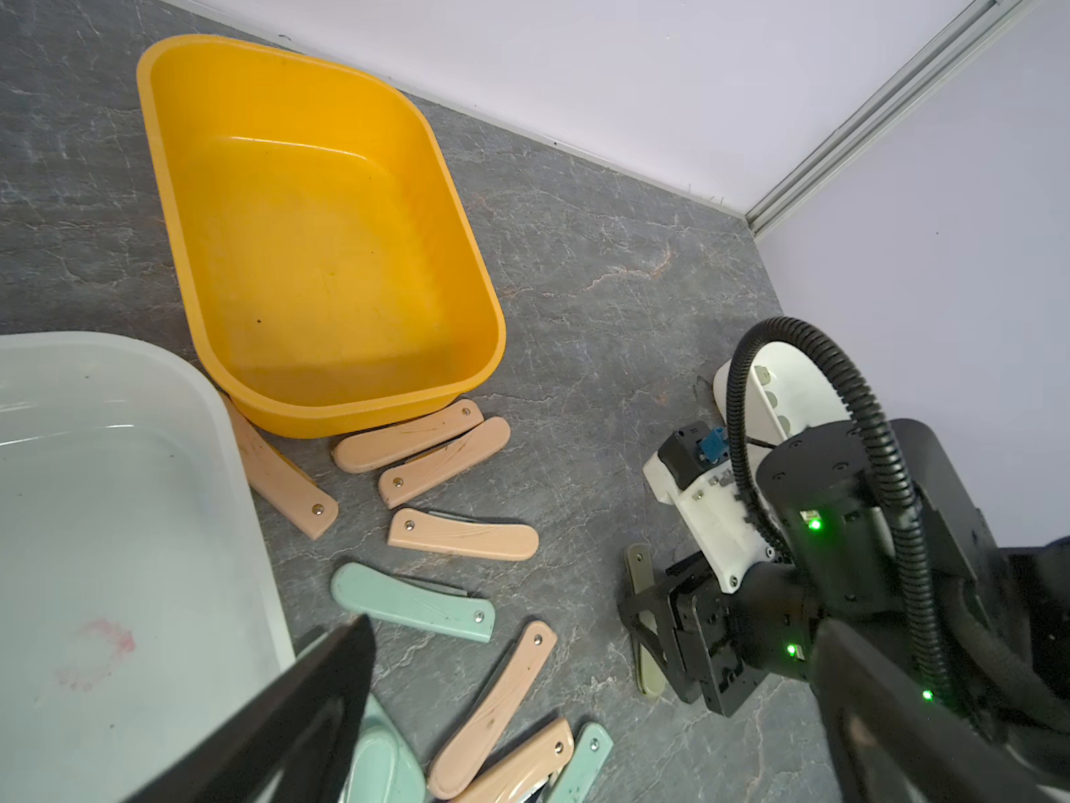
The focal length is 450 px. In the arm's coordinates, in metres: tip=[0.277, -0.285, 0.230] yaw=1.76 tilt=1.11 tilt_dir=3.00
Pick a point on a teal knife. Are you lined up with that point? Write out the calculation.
Teal knife: pixel (370, 592)
Going straight down, the gripper lands at: (371, 674)
Error right in the image ~ -0.011 m
Error up in the image ~ 0.038 m
Image right, in the arm's axes = (cos(yaw), sin(yaw)) = (cos(1.76), sin(1.76)) = (-0.188, 0.982)
Image up, in the arm's axes = (-sin(yaw), cos(yaw)) = (-0.982, -0.188)
Move = error right * image right + error up * image up = -0.011 * (-0.188, 0.982) + 0.038 * (-0.982, -0.188) = (-0.035, -0.018) m
New position = tip + move = (0.277, -0.285) + (-0.035, -0.018) = (0.242, -0.303) m
Length of the move = sqrt((-0.035)**2 + (-0.018)**2) = 0.039 m
Lined up (within 0.02 m)? 0.039 >= 0.02, so no
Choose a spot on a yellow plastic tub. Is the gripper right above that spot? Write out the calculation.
Yellow plastic tub: pixel (343, 310)
Going straight down, the gripper lands at: (371, 674)
Error right in the image ~ -0.067 m
Error up in the image ~ 0.208 m
Image right, in the arm's axes = (cos(yaw), sin(yaw)) = (cos(1.76), sin(1.76)) = (-0.188, 0.982)
Image up, in the arm's axes = (-sin(yaw), cos(yaw)) = (-0.982, -0.188)
Move = error right * image right + error up * image up = -0.067 * (-0.188, 0.982) + 0.208 * (-0.982, -0.188) = (-0.192, -0.105) m
New position = tip + move = (0.277, -0.285) + (-0.192, -0.105) = (0.085, -0.390) m
Length of the move = sqrt((-0.192)**2 + (-0.105)**2) = 0.219 m
Lined up (within 0.02 m)? 0.219 >= 0.02, so no
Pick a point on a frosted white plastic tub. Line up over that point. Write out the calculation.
Frosted white plastic tub: pixel (112, 631)
Going straight down, the gripper lands at: (371, 674)
Error right in the image ~ -0.115 m
Error up in the image ~ 0.015 m
Image right, in the arm's axes = (cos(yaw), sin(yaw)) = (cos(1.76), sin(1.76)) = (-0.188, 0.982)
Image up, in the arm's axes = (-sin(yaw), cos(yaw)) = (-0.982, -0.188)
Move = error right * image right + error up * image up = -0.115 * (-0.188, 0.982) + 0.015 * (-0.982, -0.188) = (0.007, -0.116) m
New position = tip + move = (0.277, -0.285) + (0.007, -0.116) = (0.284, -0.401) m
Length of the move = sqrt(0.007**2 + (-0.116)**2) = 0.116 m
Lined up before the move (within 0.02 m)? 0.116 >= 0.02, so no
